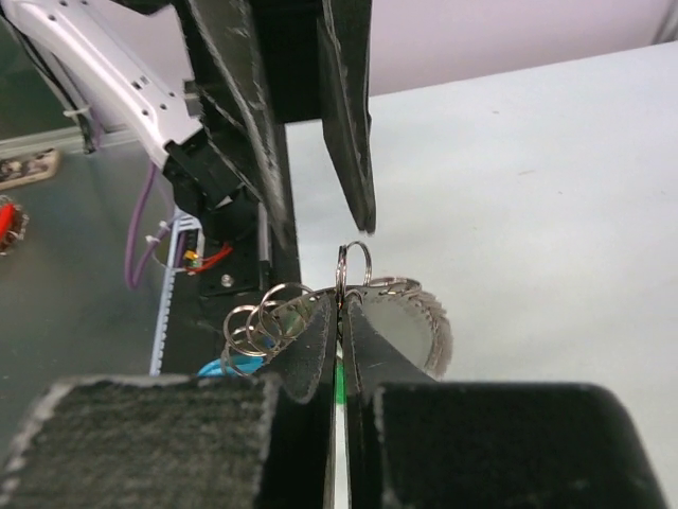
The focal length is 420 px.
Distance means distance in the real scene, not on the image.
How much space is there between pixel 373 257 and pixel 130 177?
0.412 meters

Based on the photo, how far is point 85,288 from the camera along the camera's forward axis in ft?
1.668

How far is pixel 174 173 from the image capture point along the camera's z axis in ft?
1.402

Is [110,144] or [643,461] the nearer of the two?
[643,461]

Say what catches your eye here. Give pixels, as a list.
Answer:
- keyring (341, 264)
- keys (423, 319)

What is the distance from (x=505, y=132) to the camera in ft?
1.954

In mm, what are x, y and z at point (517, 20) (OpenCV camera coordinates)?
(285, -387, 673)

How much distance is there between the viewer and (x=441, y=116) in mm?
636

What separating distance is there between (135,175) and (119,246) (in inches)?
5.74

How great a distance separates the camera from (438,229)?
50.1 cm

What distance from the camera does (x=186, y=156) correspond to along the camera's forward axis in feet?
1.353

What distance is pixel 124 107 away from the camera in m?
0.402

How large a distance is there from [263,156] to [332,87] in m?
0.037

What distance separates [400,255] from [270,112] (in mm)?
363

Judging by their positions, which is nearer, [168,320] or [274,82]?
[274,82]

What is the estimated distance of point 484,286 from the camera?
44.5 cm

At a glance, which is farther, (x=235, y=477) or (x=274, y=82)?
(x=274, y=82)

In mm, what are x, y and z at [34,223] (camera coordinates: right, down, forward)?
(-451, -49, 597)
